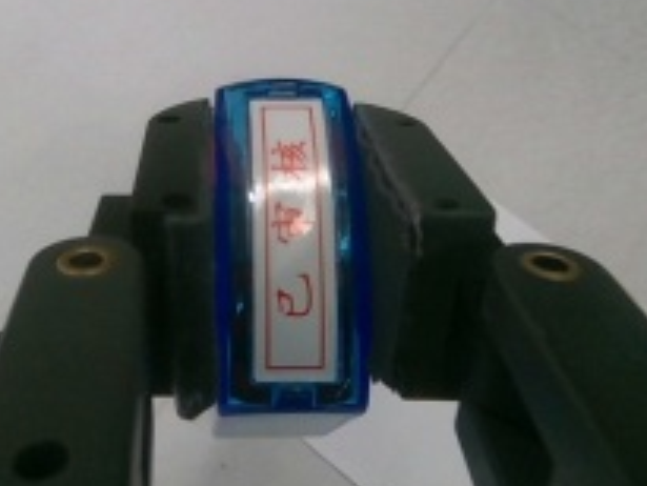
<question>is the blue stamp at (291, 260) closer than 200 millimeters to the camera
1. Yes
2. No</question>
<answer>1. Yes</answer>
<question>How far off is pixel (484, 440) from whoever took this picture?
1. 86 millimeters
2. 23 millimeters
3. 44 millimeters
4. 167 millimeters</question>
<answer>1. 86 millimeters</answer>
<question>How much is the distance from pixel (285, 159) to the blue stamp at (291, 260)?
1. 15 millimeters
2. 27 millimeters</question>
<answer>1. 15 millimeters</answer>
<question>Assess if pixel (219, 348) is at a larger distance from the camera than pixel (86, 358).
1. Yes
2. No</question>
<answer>1. Yes</answer>
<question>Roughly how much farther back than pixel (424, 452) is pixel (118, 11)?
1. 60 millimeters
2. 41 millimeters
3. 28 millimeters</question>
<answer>2. 41 millimeters</answer>
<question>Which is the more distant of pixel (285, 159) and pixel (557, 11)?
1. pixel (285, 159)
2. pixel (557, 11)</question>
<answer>2. pixel (557, 11)</answer>
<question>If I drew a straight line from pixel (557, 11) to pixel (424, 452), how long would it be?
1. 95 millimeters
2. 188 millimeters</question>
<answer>2. 188 millimeters</answer>
